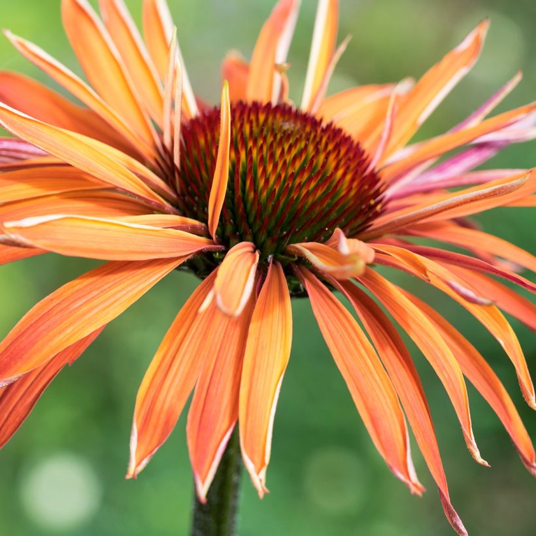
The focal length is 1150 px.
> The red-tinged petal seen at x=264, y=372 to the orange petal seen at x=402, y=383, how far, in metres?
around 0.02 metres
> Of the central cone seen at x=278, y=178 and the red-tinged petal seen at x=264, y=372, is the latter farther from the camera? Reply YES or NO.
NO
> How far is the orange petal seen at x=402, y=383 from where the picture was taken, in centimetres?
around 16 centimetres
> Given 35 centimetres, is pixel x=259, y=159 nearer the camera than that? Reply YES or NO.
YES
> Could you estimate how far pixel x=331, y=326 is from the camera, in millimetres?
around 164 millimetres
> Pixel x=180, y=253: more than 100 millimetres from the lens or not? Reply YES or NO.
YES
